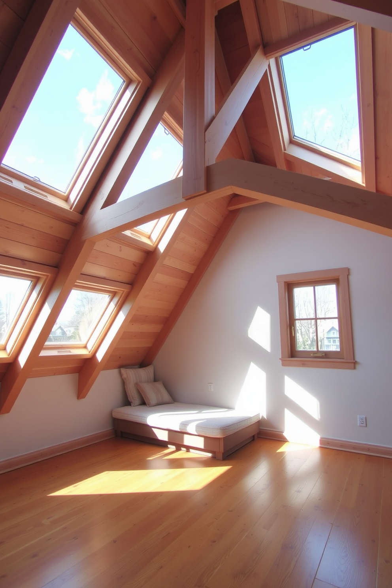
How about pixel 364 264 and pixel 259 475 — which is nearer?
pixel 259 475

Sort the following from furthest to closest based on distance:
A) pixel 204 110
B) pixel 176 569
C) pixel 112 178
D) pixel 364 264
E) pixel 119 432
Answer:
pixel 119 432
pixel 364 264
pixel 112 178
pixel 204 110
pixel 176 569

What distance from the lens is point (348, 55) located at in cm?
246

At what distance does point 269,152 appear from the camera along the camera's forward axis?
3941 mm

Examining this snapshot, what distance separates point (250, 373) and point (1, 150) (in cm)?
344

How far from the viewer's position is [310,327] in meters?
4.09

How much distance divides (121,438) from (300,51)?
4.45 meters

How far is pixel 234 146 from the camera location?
3.80 meters

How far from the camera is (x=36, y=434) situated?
359 cm

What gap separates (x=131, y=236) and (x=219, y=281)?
166 cm

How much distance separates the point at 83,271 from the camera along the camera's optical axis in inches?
132

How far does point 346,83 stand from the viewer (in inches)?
101

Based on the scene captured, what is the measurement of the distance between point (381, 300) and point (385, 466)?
5.21 ft

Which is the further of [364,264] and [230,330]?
[230,330]

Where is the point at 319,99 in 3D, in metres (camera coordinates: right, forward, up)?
(0.99, 2.82, 1.57)

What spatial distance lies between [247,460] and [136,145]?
308 centimetres

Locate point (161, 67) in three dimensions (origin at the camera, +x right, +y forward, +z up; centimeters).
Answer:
(-27, 279, 181)

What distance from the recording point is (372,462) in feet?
11.0

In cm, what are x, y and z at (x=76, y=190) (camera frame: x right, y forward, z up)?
(-98, 286, 85)

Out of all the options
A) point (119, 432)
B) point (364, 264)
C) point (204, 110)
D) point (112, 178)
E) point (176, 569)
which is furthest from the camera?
point (119, 432)

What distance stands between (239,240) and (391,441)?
2798 millimetres

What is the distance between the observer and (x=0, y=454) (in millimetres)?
3281

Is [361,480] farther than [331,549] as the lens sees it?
Yes
